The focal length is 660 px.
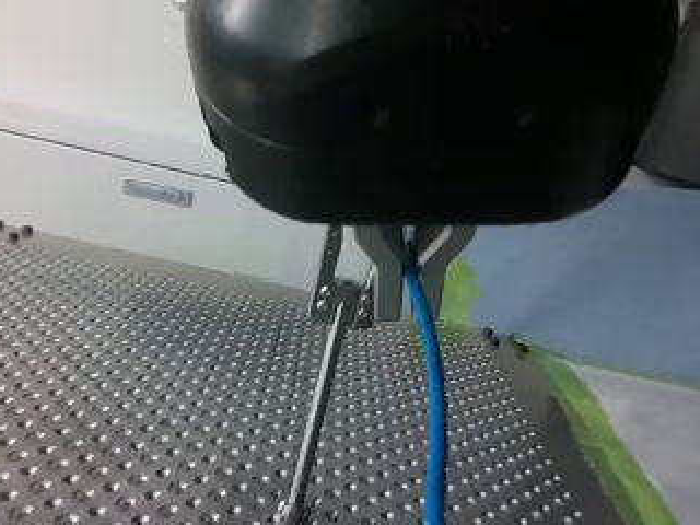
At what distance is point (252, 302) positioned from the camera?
0.642m

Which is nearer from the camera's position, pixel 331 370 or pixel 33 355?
pixel 331 370

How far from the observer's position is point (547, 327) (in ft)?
3.004

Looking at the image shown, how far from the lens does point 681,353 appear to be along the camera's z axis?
87.8 centimetres

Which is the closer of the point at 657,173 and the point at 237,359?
the point at 237,359

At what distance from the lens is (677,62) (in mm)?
1278

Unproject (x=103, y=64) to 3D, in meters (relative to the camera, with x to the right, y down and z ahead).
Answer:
(-0.489, -0.393, 1.344)

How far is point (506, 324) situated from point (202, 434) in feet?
2.005

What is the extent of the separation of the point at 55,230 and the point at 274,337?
74.4cm

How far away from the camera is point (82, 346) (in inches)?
18.43

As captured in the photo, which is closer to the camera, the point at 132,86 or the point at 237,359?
the point at 237,359

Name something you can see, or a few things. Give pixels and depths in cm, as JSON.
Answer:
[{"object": "slim metal post", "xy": [318, 412], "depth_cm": 32.2}]

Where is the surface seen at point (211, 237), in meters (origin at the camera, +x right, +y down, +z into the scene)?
(-0.241, -0.044, 1.159)

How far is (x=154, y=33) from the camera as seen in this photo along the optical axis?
133.8cm

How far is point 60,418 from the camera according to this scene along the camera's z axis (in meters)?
0.373

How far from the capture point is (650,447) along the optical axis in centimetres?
53.0

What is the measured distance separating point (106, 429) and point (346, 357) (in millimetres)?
231

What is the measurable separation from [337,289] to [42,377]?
0.220 metres
